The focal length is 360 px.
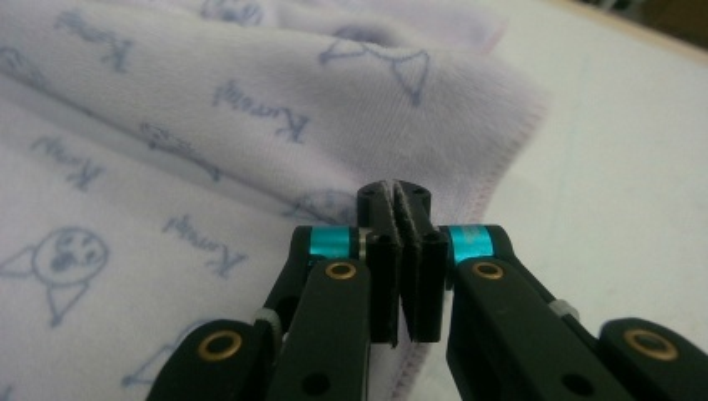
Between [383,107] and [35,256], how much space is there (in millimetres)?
118

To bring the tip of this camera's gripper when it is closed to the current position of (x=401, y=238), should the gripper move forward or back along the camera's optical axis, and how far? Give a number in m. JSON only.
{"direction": "back", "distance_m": 0.026}

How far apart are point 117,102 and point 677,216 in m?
0.227

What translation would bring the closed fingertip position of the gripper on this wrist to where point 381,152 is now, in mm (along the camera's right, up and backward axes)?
(1, 23, -14)

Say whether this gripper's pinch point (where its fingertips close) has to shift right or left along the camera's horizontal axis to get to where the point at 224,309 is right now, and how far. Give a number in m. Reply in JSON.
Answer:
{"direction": "left", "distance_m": 0.047}

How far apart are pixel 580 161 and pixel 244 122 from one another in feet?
0.493

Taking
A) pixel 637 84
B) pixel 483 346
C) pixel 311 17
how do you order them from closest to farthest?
pixel 483 346 < pixel 311 17 < pixel 637 84

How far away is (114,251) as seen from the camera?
0.370 feet

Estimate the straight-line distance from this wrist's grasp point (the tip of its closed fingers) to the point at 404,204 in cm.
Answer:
2.1

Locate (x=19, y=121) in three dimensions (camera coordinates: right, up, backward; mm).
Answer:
(-123, 29, -133)

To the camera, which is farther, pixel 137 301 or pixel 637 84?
pixel 637 84

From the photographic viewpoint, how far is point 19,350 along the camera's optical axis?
0.095 metres

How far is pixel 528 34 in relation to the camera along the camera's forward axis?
0.226 m

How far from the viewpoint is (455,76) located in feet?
0.404

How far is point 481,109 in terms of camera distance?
124 millimetres

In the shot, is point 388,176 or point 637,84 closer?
point 388,176

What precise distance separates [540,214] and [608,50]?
0.158m

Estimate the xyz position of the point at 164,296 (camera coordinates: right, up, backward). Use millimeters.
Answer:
(-56, -29, -108)

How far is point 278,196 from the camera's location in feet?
0.378

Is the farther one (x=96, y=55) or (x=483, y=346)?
(x=96, y=55)

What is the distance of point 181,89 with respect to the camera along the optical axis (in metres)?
0.119

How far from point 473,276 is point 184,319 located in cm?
8.3

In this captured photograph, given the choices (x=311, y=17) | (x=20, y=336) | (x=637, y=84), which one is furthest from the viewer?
(x=637, y=84)

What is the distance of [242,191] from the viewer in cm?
11.5

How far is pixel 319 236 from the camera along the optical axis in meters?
0.085

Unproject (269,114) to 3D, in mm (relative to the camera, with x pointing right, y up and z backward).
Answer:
(-32, 32, -137)

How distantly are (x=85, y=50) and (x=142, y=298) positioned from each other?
81 millimetres
